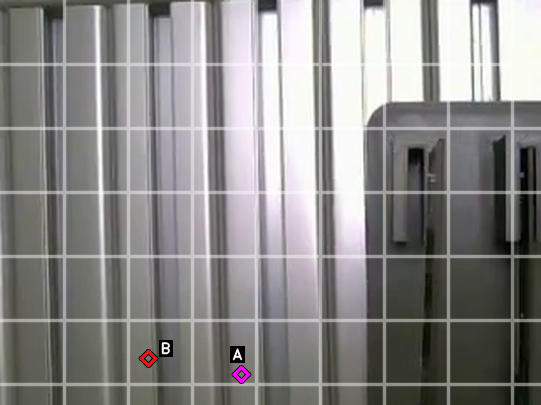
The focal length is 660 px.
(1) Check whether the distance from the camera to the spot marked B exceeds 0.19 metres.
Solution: Yes
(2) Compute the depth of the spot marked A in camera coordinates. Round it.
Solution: Roughly 0.24 metres
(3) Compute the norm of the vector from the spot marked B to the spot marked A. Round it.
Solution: Roughly 0.04 metres
